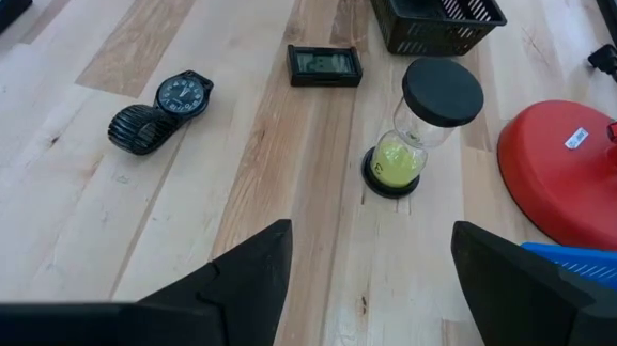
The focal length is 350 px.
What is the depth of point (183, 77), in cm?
26.0
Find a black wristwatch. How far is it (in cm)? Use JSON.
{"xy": [164, 108], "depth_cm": 25.0}
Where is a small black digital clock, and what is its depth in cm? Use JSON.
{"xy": [323, 64], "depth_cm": 30.3}
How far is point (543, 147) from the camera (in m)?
0.288
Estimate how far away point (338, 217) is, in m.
0.249
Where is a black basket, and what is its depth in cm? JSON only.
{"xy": [436, 8], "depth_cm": 40.0}
